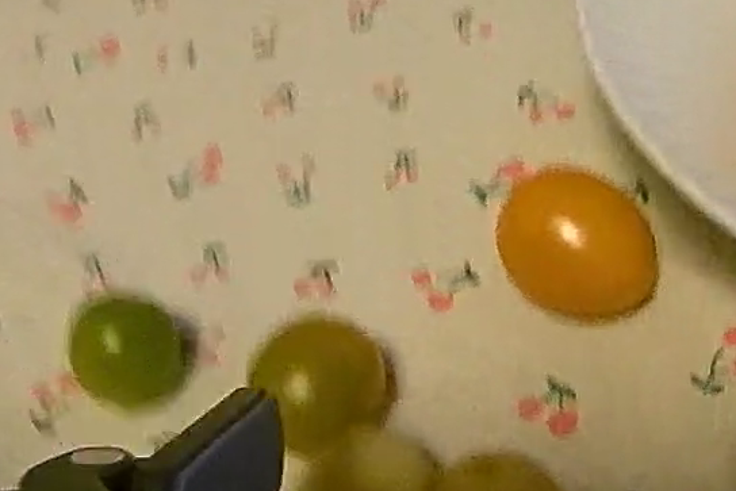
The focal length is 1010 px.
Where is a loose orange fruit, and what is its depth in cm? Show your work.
Location: (578, 242)
Endpoints: (496, 221), (657, 267)
Apparent size = sqrt((657 - 496)^2 + (267 - 221)^2) = 167 px
Physical size: about 3.7 cm
Distance from the camera = focal length * physical size / apparent size = 1010 * 3.7 / 167 = 22.4 cm
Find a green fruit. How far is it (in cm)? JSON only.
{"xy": [127, 349], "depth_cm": 20.8}
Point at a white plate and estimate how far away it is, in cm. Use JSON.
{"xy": [662, 11], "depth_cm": 25.0}
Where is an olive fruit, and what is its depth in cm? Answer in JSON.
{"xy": [325, 383], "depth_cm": 19.8}
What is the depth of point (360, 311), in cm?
23.4
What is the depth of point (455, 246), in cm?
24.5
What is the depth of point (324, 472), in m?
0.188
